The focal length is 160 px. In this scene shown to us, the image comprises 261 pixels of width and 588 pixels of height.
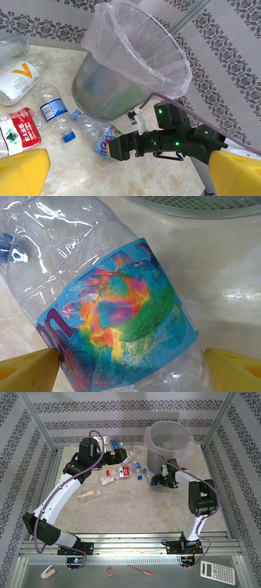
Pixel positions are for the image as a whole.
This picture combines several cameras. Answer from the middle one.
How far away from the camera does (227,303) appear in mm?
97

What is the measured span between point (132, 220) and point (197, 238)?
45 millimetres

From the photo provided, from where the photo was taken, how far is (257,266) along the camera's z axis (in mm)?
89

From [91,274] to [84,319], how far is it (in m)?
0.020

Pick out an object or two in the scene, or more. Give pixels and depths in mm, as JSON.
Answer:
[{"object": "colourful blue label", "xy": [122, 314], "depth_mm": 66}]

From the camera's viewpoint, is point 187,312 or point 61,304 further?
point 187,312

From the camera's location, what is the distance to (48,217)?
0.128 meters

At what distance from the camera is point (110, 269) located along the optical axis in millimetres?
68

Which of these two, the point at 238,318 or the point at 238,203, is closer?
the point at 238,203

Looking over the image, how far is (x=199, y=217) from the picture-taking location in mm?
94

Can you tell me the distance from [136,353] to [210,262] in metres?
0.071

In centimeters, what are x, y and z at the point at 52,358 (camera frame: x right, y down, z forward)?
(-4.2, 3.4, 8.6)

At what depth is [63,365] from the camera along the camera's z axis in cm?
8.5

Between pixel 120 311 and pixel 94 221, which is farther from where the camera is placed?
pixel 94 221

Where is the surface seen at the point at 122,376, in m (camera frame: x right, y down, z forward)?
(-0.003, 0.035, 0.069)

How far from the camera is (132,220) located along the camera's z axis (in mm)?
109

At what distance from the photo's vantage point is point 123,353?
67 millimetres
